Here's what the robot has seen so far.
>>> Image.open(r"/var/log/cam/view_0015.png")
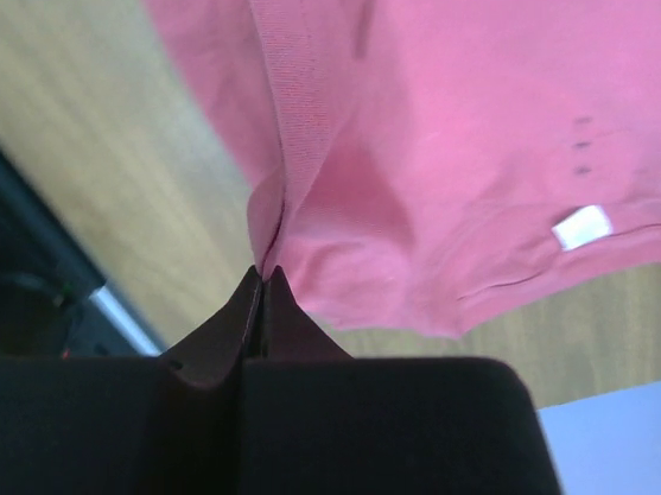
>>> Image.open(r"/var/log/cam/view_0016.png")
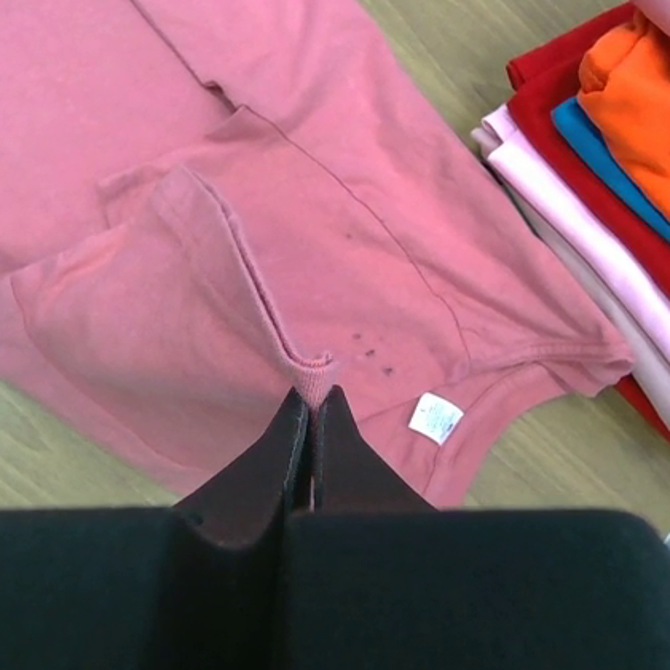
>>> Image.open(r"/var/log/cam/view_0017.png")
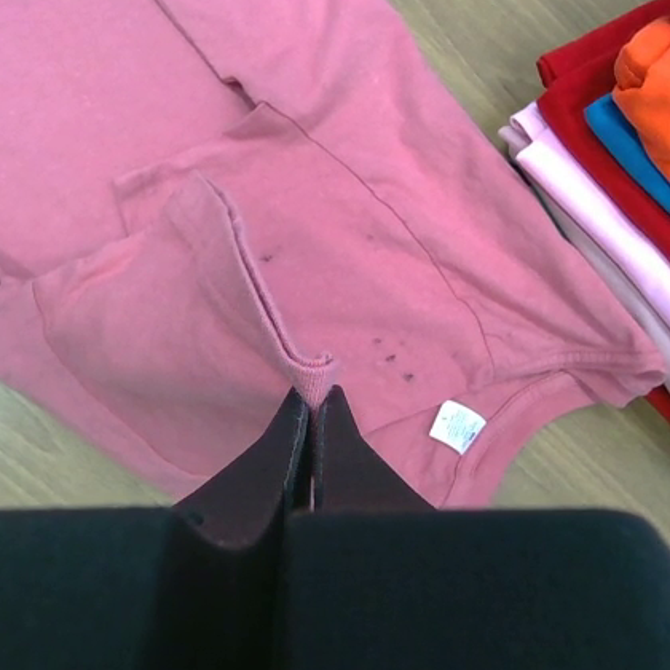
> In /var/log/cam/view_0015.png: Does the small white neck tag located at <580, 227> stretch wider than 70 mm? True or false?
False
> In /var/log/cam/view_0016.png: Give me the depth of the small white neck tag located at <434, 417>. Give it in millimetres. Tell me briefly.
387 mm or so.
